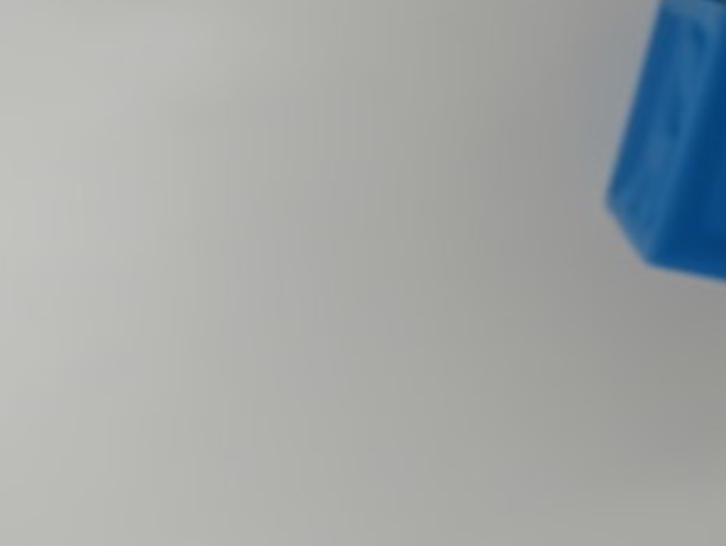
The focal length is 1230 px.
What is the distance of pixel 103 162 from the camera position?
30.3 cm

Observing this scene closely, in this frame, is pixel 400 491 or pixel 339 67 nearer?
pixel 339 67

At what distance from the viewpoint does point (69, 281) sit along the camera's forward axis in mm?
311

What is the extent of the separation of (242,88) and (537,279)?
0.286ft

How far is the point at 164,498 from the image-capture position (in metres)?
0.329

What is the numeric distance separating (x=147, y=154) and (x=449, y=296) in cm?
8.3

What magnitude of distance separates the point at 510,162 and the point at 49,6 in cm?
11.6

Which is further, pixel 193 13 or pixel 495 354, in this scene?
pixel 495 354

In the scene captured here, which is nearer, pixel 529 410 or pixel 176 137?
pixel 176 137

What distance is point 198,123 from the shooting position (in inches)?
11.80

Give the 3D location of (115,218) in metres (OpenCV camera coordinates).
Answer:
(-0.062, -0.014, 0.307)

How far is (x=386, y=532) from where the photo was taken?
1.087ft

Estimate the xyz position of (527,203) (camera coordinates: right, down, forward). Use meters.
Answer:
(0.041, -0.017, 0.305)

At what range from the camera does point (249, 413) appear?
1.055 ft

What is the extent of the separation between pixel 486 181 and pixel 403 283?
1.31 inches

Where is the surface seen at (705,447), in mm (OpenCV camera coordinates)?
(90, 46, 324)

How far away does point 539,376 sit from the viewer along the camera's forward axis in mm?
318

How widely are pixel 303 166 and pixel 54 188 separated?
6.2 cm

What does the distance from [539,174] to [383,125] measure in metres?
0.040

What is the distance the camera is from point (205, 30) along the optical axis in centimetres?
29.4

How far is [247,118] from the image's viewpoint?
0.982 feet
